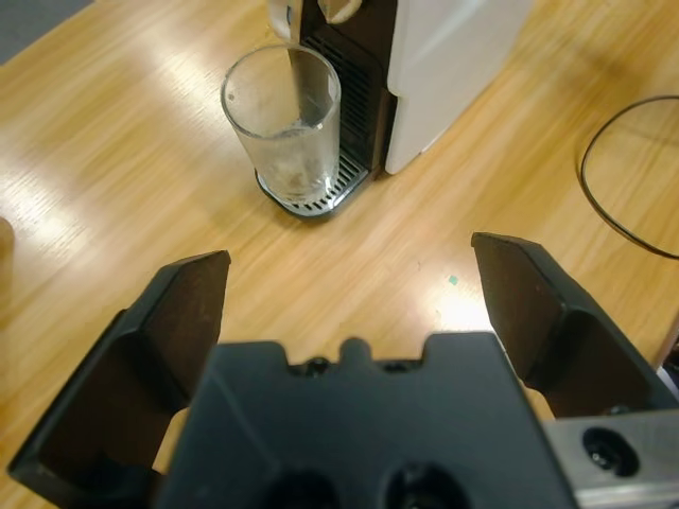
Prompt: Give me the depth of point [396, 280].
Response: 273 mm.

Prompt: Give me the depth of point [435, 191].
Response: 297 mm.

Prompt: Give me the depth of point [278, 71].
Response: 217 mm.

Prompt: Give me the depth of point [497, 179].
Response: 302 mm.

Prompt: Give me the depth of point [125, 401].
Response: 72 mm.

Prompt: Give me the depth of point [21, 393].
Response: 241 mm.

